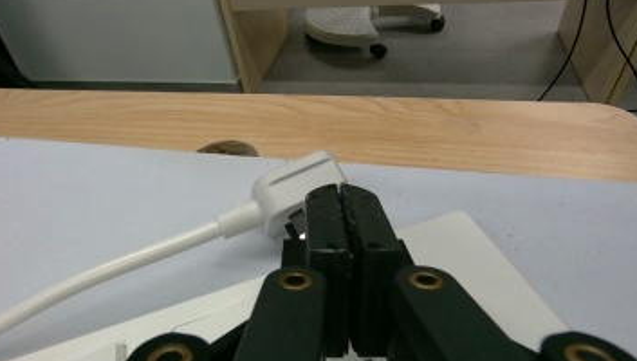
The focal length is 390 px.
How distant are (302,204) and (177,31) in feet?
4.588

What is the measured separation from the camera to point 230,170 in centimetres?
21.3

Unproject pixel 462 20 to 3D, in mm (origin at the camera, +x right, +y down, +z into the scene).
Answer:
(668, -741, 1863)

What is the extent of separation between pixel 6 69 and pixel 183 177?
4.788 ft

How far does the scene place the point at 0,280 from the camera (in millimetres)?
170

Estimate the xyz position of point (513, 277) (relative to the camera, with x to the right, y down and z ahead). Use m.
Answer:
(0.060, 0.030, 0.123)

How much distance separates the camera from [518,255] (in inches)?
6.13

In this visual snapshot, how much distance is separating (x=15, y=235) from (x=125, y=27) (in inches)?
55.66

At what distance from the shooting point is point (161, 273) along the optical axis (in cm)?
16.5

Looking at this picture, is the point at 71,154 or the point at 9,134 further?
the point at 9,134

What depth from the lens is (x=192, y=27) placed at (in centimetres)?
133.5

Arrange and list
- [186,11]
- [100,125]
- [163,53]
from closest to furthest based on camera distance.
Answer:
[100,125] → [186,11] → [163,53]

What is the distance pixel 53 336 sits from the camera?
0.481 ft

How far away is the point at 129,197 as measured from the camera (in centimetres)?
20.4

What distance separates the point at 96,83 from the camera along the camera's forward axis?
155.9 centimetres

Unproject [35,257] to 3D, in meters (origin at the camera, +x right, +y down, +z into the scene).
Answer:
(-0.134, 0.036, 0.179)

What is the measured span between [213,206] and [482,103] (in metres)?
0.195

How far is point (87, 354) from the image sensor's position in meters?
0.114

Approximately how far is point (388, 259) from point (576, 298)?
105 mm

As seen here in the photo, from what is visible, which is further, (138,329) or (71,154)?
(71,154)

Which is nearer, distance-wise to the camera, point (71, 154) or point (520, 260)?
point (520, 260)

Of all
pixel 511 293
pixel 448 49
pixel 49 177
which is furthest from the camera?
pixel 448 49

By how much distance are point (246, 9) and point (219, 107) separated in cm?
112.3
